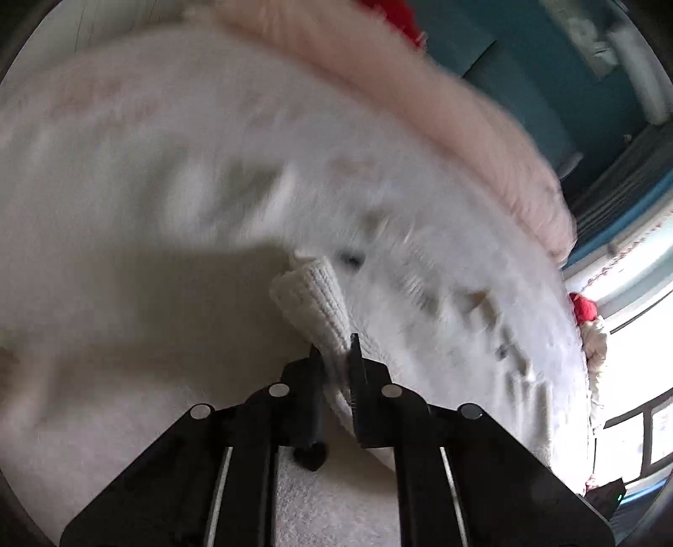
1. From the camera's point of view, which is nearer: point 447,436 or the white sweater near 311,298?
point 447,436
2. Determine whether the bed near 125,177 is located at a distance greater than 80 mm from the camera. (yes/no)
Yes
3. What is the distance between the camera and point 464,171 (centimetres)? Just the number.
58.2
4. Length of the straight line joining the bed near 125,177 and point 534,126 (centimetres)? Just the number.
175.2
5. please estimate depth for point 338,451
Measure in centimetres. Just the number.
11.9
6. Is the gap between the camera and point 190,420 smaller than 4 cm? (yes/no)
No
